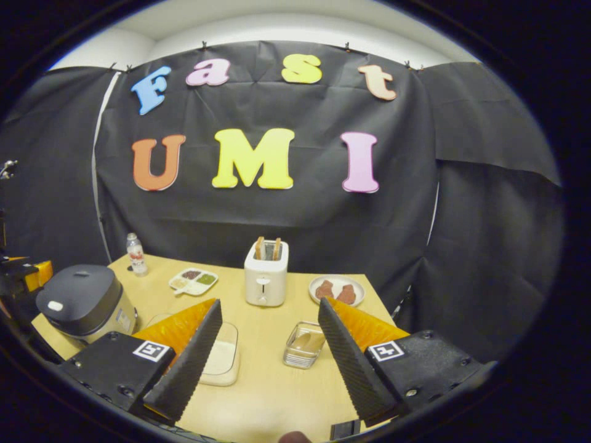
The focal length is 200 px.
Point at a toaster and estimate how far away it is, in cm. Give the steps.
Location: (264, 271)
Edge pixels: (245, 273), (286, 273)
Span in pixels = 286 - 245 = 41 px
Real span ~ 11.7 cm
Depth = focal length * real span / span in pixels = 200 * 11.7 / 41 = 57.1 cm
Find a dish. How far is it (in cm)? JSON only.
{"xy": [338, 280], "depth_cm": 70.9}
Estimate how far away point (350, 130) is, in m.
0.76
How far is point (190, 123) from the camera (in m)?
0.78
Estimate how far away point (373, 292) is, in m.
0.63
